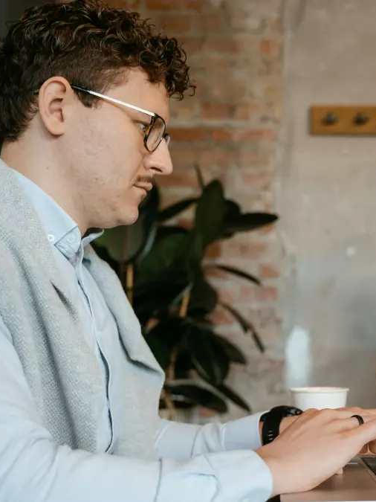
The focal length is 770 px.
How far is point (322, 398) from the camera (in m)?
1.51
